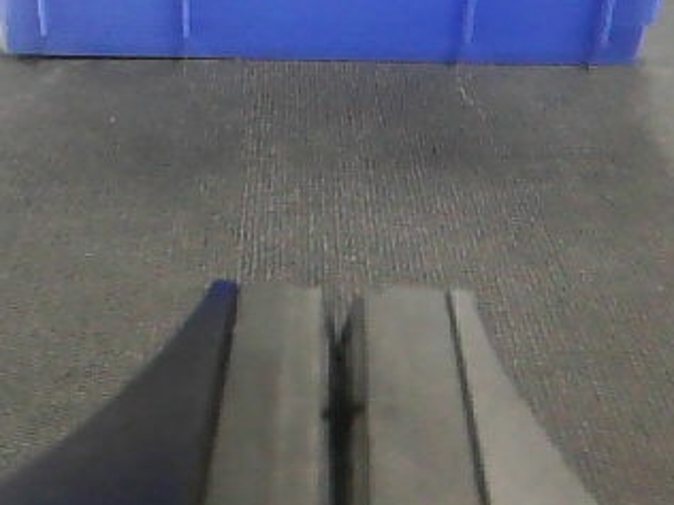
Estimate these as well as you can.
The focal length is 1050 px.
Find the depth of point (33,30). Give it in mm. 472 mm.
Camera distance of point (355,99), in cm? 46.2 cm.
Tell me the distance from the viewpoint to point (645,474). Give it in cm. 28.3 cm.
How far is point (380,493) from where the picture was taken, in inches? 3.3 in.
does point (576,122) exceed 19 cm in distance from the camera Yes.
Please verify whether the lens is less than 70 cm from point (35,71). Yes.
